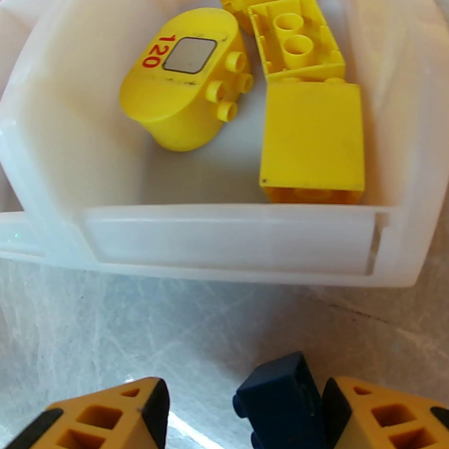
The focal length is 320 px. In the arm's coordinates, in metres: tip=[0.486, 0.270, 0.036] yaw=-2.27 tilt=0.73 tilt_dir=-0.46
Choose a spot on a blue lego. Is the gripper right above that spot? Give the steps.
Blue lego: at (279, 397)
Where the gripper would land: (244, 382)
Offset right in the picture ≈ 0.011 m
Offset up in the picture ≈ -0.004 m
Picture right, in the arm's axes = (cos(yaw), sin(yaw)) = (cos(-2.27), sin(-2.27)) = (-0.644, -0.765)
Picture up, in the arm's axes = (-sin(yaw), cos(yaw)) = (0.765, -0.644)
Move = offset right × picture right + offset up × picture up = 0.011 × (-0.644, -0.765) + (-0.004) × (0.765, -0.644) = (-0.010, -0.006) m
New position = tip + move = (0.486, 0.270) + (-0.010, -0.006) = (0.476, 0.264) m
Distance to move = √((-0.010)² + (-0.006)²) = 0.012 m
Lined up (within 0.02 m)? 0.012 < 0.02, so yes
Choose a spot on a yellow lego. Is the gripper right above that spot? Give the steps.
Yellow lego: at (183, 87)
Where the gripper would land: (244, 382)
Offset right in the picture ≈ -0.021 m
Offset up in the picture ≈ 0.103 m
Picture right, in the arm's axes = (cos(yaw), sin(yaw)) = (cos(-2.27), sin(-2.27)) = (-0.644, -0.765)
Picture up, in the arm's axes = (-sin(yaw), cos(yaw)) = (0.765, -0.644)
Move = offset right × picture right + offset up × picture up = -0.021 × (-0.644, -0.765) + 0.103 × (0.765, -0.644) = (0.092, -0.050) m
New position = tip + move = (0.486, 0.270) + (0.092, -0.050) = (0.578, 0.220) m
Distance to move = √(0.092² + (-0.050)²) = 0.105 m
Lined up (within 0.02 m)? 0.105 ≥ 0.02, so no
